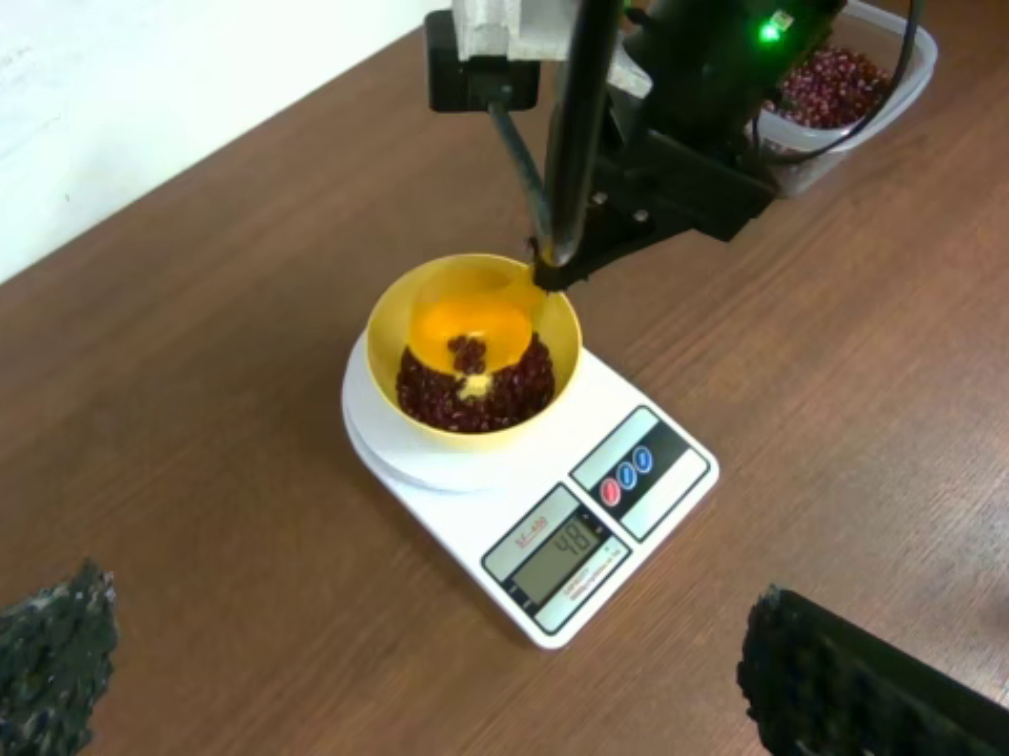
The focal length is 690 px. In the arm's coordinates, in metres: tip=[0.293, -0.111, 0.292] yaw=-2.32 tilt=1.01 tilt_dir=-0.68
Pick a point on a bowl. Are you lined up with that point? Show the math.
Bowl: pixel (389, 318)
Going straight down, the gripper lands at: (496, 747)
Error right in the image ≈ -0.053 m
Error up in the image ≈ 0.218 m
Image right, in the arm's axes = (cos(yaw), sin(yaw)) = (cos(-2.32), sin(-2.32)) = (-0.681, -0.732)
Image up, in the arm's axes = (-sin(yaw), cos(yaw)) = (0.732, -0.681)
Move = error right * image right + error up * image up = -0.053 * (-0.681, -0.732) + 0.218 * (0.732, -0.681) = (0.196, -0.110) m
Target = tip + move = (0.293, -0.111) + (0.196, -0.110) = (0.489, -0.221) m
Length of the move = sqrt(0.196^2 + (-0.110)^2) = 0.225 m
Lined up (within 0.02 m)? 0.225 >= 0.02, so no
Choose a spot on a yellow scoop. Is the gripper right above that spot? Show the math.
Yellow scoop: pixel (478, 301)
Going straight down, the gripper lands at: (496, 747)
Error right in the image ≈ 0.000 m
Error up in the image ≈ 0.207 m
Image right, in the arm's axes = (cos(yaw), sin(yaw)) = (cos(-2.32), sin(-2.32)) = (-0.681, -0.732)
Image up, in the arm's axes = (-sin(yaw), cos(yaw)) = (0.732, -0.681)
Move = error right * image right + error up * image up = 0.000 * (-0.681, -0.732) + 0.207 * (0.732, -0.681) = (0.152, -0.141) m
Target = tip + move = (0.293, -0.111) + (0.152, -0.141) = (0.445, -0.252) m
Length of the move = sqrt(0.152^2 + (-0.141)^2) = 0.207 m
Lined up (within 0.02 m)? 0.207 >= 0.02, so no
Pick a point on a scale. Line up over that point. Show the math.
Scale: pixel (553, 511)
Going straight down, the gripper lands at: (496, 747)
Error right in the image ≈ 0.038 m
Error up in the image ≈ 0.120 m
Image right, in the arm's axes = (cos(yaw), sin(yaw)) = (cos(-2.32), sin(-2.32)) = (-0.681, -0.732)
Image up, in the arm's axes = (-sin(yaw), cos(yaw)) = (0.732, -0.681)
Move = error right * image right + error up * image up = 0.038 * (-0.681, -0.732) + 0.120 * (0.732, -0.681) = (0.062, -0.110) m
Target = tip + move = (0.293, -0.111) + (0.062, -0.110) = (0.355, -0.221) m
Length of the move = sqrt(0.062^2 + (-0.110)^2) = 0.126 m
Lined up before the move (within 0.02 m)? 0.126 >= 0.02, so no
